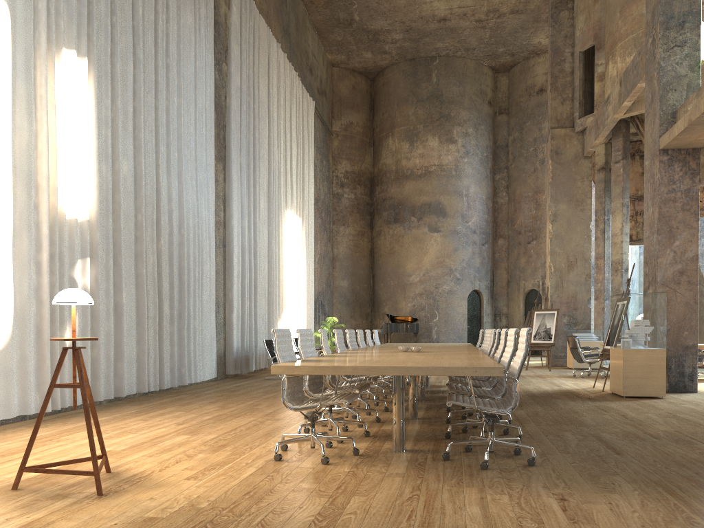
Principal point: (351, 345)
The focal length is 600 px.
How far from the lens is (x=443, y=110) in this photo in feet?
76.4

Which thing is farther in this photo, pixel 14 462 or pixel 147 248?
pixel 147 248

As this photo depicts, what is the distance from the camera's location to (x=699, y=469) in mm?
4341

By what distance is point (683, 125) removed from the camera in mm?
8545

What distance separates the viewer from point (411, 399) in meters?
6.82

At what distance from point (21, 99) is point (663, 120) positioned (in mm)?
9039

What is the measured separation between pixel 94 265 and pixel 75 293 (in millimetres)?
4383

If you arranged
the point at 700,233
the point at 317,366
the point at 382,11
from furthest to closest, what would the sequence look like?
the point at 382,11 > the point at 700,233 > the point at 317,366

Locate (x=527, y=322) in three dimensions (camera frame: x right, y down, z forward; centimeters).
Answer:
(489, -66, 1681)

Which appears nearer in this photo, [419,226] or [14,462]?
[14,462]

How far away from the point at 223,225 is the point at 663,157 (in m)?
8.28

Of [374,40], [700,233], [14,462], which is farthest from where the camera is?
[374,40]

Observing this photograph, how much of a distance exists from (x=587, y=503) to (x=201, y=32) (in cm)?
1094

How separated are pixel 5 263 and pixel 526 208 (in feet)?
68.1

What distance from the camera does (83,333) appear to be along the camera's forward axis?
7.62 metres

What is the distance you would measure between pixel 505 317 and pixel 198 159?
1684 centimetres

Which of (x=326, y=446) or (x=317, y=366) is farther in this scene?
(x=326, y=446)

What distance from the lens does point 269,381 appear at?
39.2ft

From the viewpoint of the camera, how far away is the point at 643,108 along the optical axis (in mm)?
12895

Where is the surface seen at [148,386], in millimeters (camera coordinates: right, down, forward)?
(-3130, 630, 9278)

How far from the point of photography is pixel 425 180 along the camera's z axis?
922 inches

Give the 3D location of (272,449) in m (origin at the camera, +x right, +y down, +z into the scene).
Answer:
(-0.67, 0.88, 5.10)

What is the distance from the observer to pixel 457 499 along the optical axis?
358 cm
